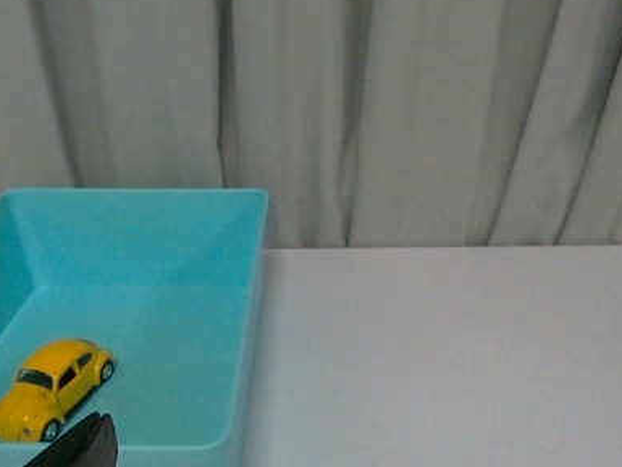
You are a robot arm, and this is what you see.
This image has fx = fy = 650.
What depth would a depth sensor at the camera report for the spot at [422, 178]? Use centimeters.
About 60.2cm
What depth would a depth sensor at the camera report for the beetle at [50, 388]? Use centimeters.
About 41.3cm
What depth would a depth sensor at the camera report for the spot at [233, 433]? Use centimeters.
About 31.7cm
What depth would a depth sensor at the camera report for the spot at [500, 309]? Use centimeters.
About 64.6cm
